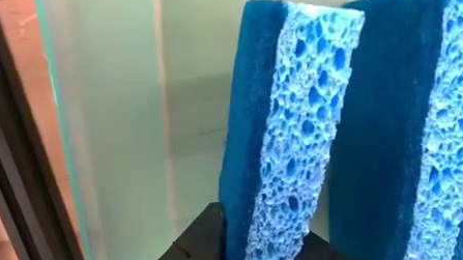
Out of the dark frame rail @ (5, 178) and the blue sponge @ (290, 126), which is closer to the end effector? blue sponge
